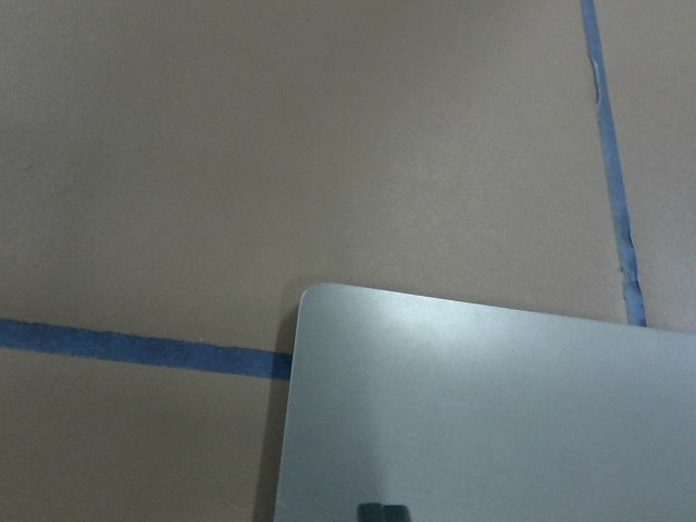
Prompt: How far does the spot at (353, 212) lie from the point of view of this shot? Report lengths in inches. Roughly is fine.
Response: Estimated at 9 in.

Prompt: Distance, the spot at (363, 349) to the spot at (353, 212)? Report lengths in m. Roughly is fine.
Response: Approximately 0.06 m.

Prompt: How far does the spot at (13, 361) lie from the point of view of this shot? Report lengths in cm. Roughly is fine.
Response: 17 cm or so.

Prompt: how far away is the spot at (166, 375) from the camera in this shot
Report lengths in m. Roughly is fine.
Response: Around 0.18 m.

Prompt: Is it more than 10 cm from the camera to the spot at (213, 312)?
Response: Yes.

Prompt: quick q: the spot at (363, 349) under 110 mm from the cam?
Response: No.

